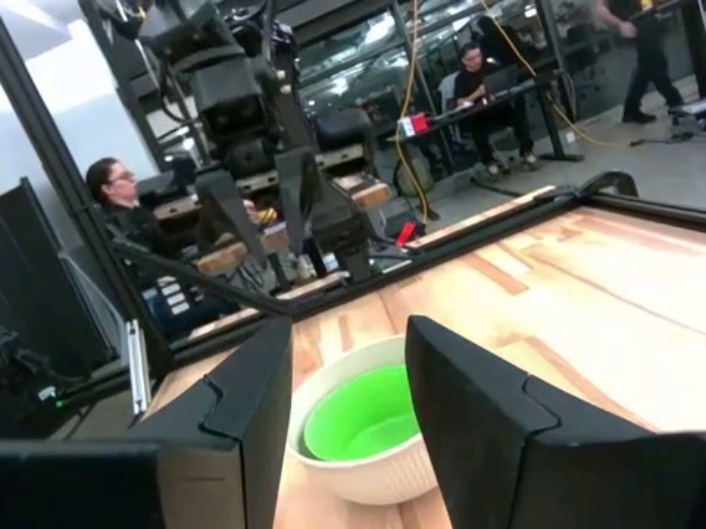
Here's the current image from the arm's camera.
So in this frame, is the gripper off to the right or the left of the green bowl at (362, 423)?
left

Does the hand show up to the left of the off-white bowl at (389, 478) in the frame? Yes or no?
yes

